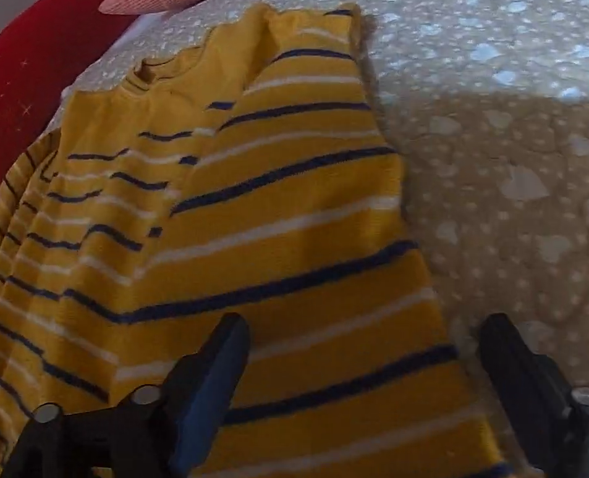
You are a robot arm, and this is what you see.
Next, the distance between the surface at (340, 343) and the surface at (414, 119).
4.3in.
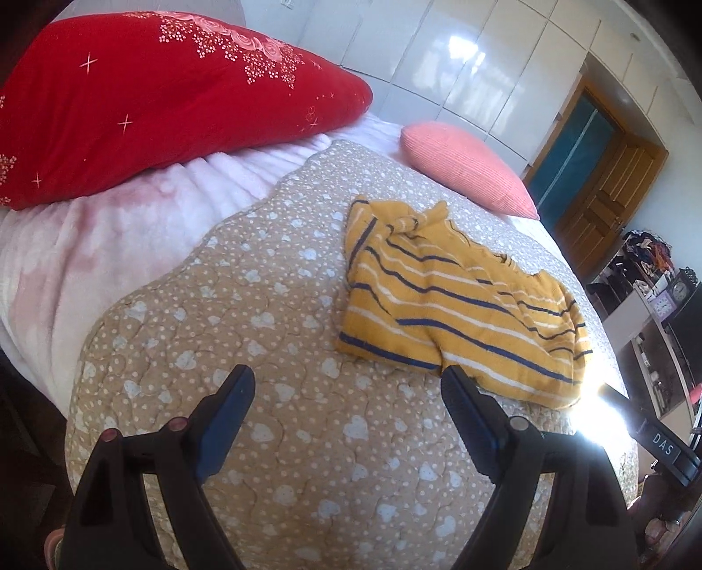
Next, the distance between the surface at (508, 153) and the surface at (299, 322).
95.3in.
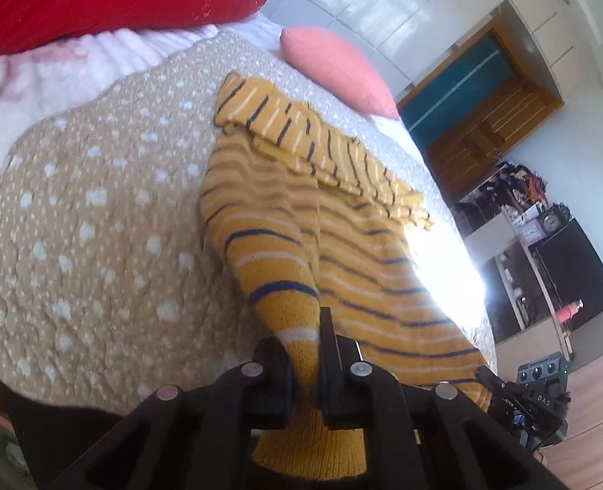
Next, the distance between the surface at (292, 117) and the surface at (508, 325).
70.2in.
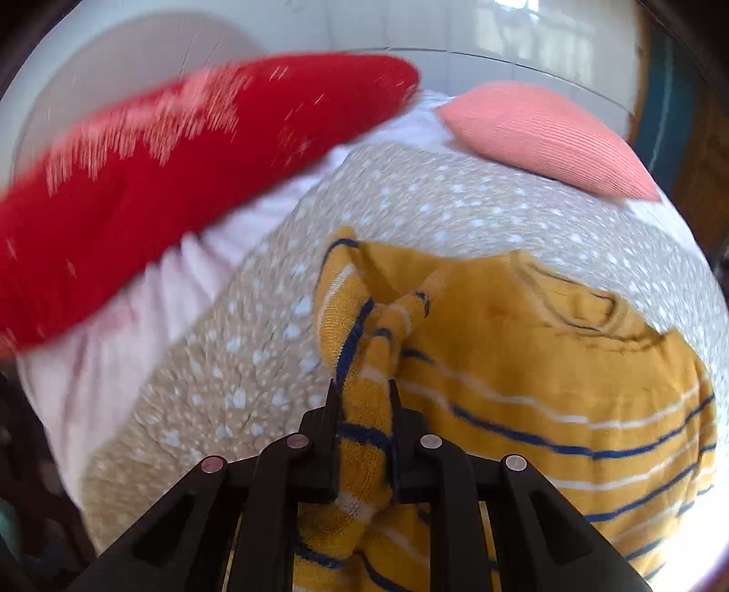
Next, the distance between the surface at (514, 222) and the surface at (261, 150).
14.3in.
